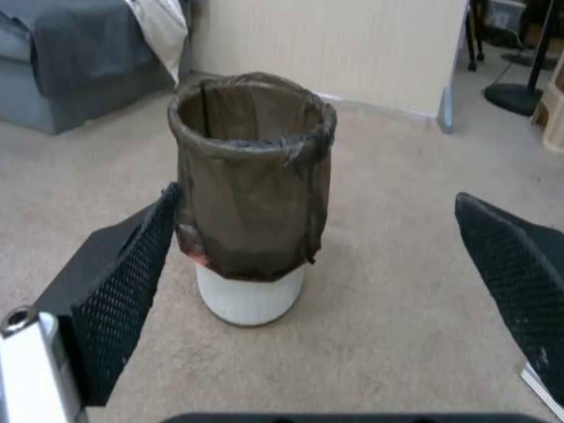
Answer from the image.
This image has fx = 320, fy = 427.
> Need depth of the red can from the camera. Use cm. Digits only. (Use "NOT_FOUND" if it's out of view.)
NOT_FOUND
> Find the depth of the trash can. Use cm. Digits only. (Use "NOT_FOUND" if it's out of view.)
41.0
